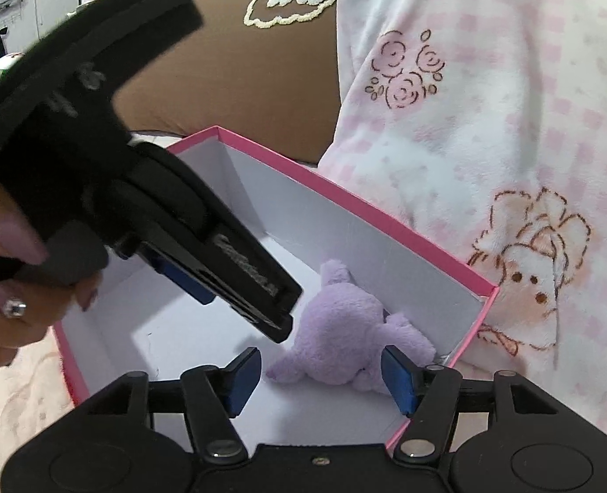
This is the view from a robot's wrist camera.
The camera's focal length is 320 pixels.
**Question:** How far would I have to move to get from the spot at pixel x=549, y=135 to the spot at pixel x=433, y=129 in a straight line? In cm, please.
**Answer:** 9.2 centimeters.

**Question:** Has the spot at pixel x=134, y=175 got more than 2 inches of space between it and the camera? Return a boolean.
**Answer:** True

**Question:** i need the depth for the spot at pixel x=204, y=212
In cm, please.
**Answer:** 9.6 centimeters.

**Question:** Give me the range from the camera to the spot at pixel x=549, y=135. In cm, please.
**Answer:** 17.7 centimeters.

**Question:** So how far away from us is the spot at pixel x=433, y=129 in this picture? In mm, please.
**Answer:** 228 millimeters.

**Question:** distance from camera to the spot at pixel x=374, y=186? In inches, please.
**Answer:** 9.6 inches.

